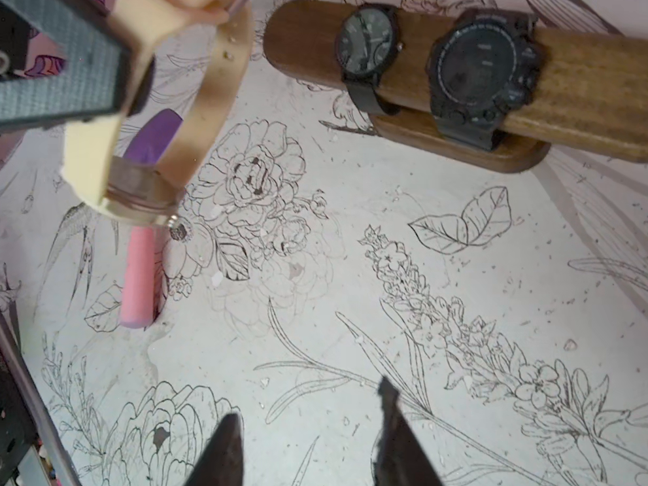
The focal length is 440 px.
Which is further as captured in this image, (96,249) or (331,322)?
(96,249)

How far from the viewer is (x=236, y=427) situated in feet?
0.321

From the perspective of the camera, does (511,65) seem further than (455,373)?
No

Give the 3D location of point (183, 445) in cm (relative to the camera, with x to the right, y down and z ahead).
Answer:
(-10.3, 13.5, 33.6)

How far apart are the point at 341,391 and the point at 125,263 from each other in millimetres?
238

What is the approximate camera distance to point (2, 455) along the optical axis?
392 mm

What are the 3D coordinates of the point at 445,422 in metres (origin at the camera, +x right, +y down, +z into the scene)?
(0.069, 0.094, 0.270)

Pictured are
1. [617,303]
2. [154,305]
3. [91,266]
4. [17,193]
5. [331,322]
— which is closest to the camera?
[617,303]

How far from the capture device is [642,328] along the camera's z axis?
0.244 meters

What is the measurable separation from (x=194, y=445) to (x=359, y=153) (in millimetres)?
233

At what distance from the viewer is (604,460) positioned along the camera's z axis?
0.778 ft

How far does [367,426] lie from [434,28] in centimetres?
22.5

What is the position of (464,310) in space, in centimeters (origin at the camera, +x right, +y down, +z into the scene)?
(8.6, 3.7, 28.1)

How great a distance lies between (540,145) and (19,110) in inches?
10.61

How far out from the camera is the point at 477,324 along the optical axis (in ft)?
0.906

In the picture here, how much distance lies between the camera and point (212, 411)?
1.097 ft

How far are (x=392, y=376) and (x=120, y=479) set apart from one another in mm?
224

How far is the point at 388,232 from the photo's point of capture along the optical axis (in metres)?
0.314

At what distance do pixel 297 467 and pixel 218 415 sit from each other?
70mm

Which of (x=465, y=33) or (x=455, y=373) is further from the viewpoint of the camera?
(x=455, y=373)

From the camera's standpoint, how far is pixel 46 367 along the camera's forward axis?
16.45 inches

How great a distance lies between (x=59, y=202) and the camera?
483 millimetres

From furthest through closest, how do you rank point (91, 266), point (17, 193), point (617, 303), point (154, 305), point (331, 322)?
point (17, 193)
point (91, 266)
point (154, 305)
point (331, 322)
point (617, 303)
